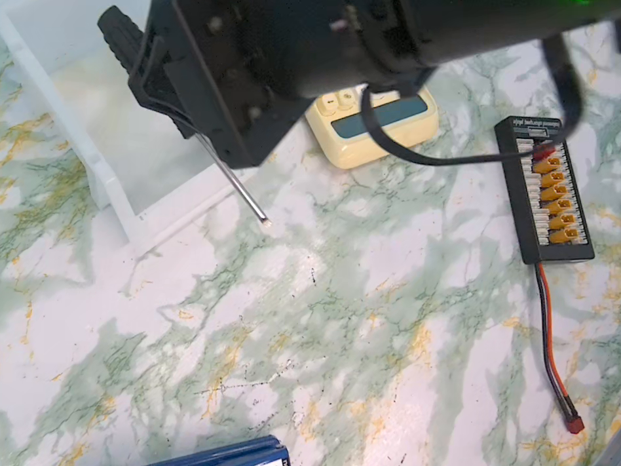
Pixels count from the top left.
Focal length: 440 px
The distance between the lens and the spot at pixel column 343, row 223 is 42.3 centimeters.
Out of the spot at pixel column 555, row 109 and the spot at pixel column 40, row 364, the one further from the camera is the spot at pixel column 555, row 109.
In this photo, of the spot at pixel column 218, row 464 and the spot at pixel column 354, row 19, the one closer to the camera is the spot at pixel column 354, row 19.
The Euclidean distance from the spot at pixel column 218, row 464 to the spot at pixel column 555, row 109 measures 51.3 centimeters.
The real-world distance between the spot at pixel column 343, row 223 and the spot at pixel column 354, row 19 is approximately 28.4 centimeters.
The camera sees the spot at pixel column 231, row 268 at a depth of 36.6 centimeters.
